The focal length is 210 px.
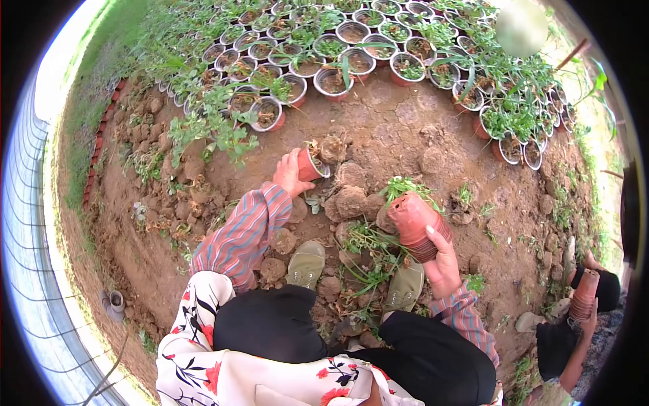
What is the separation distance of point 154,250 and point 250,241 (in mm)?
758

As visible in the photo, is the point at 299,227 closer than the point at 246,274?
No

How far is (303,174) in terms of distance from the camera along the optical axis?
488 millimetres

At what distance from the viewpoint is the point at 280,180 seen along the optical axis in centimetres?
45.8

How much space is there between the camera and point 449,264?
0.308 metres

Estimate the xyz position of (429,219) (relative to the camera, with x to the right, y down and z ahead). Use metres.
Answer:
(0.201, 0.009, 0.350)

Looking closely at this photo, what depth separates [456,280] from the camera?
0.300m

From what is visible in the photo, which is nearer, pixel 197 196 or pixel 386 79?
pixel 386 79

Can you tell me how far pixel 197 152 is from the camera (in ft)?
1.992

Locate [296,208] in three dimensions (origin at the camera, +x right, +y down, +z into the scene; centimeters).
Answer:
(-6.3, -1.6, 53.4)

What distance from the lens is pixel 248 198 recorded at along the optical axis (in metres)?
0.417

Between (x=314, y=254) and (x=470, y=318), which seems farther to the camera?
(x=314, y=254)

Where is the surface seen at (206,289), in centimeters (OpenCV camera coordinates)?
(-14.6, 9.4, 22.3)

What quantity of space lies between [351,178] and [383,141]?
0.149m

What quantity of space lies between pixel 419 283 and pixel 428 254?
17.6cm

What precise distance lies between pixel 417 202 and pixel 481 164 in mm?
345

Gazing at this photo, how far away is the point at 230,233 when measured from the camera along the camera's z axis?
1.090 ft

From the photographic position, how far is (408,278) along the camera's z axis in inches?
18.96

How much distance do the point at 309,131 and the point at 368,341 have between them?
61.9 cm

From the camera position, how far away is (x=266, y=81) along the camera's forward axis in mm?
445

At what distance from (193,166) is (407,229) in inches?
24.52
